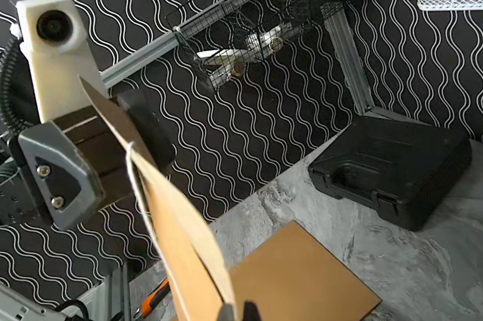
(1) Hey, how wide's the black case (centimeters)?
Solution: The black case has a width of 22.9 cm.
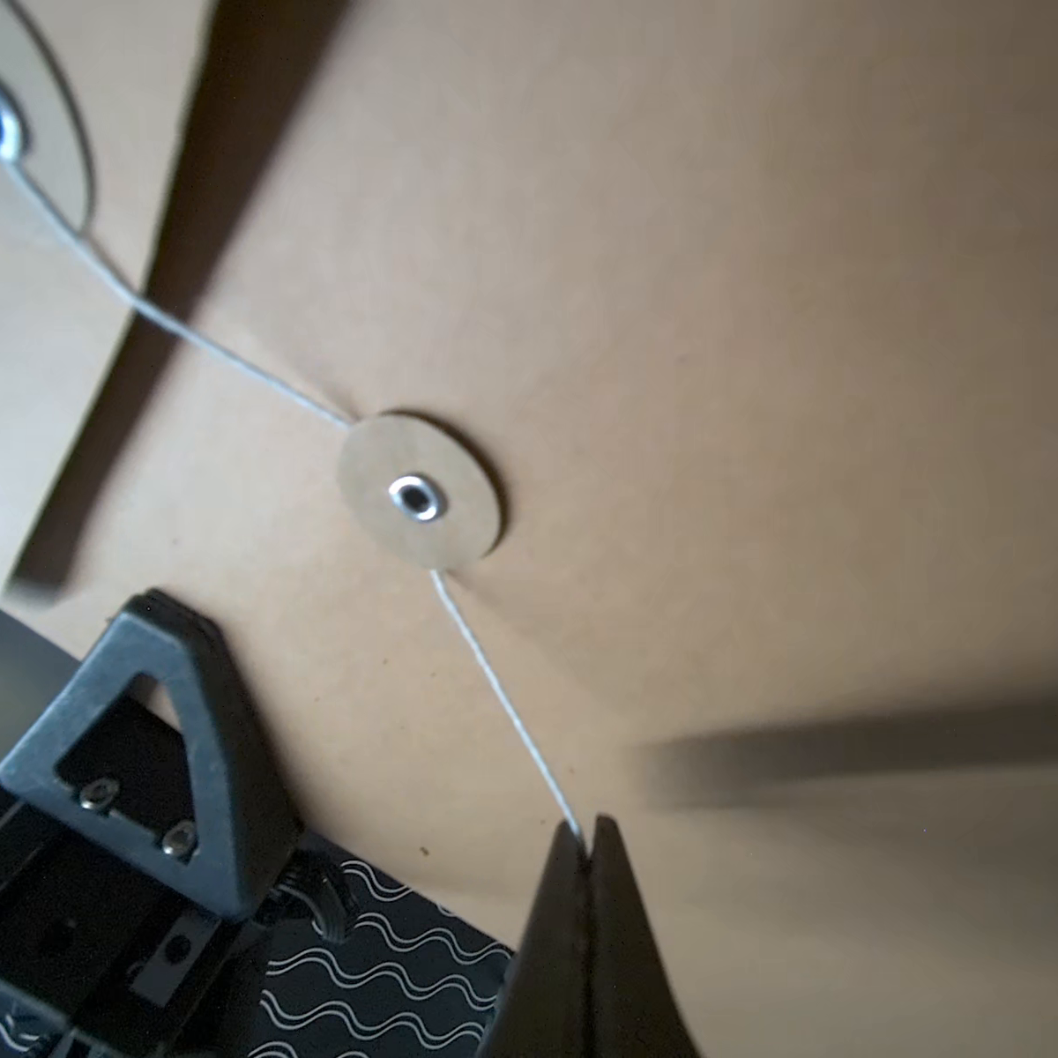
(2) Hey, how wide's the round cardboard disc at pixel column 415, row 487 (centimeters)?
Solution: The round cardboard disc at pixel column 415, row 487 has a width of 2.2 cm.
